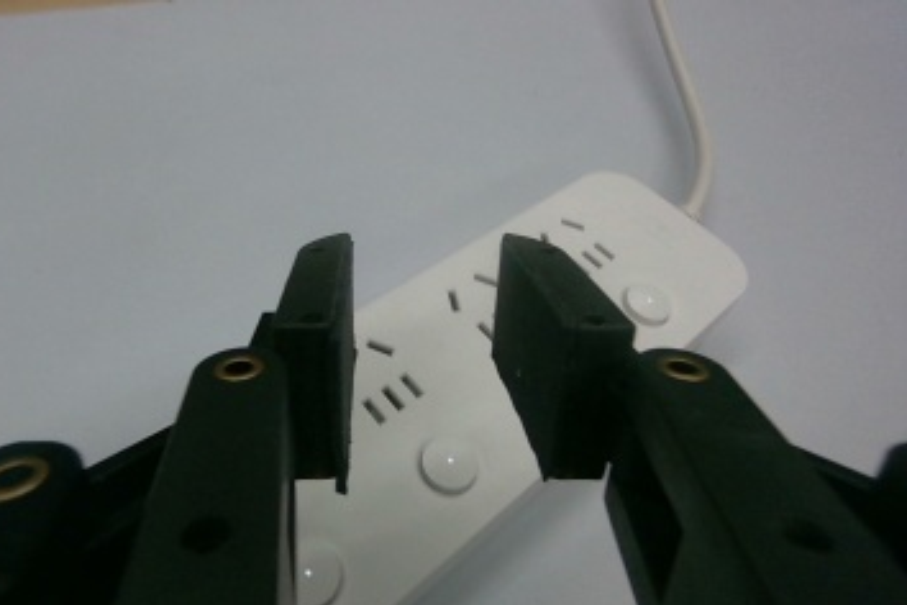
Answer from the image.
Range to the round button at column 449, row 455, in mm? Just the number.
143
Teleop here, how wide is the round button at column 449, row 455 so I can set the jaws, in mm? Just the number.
14
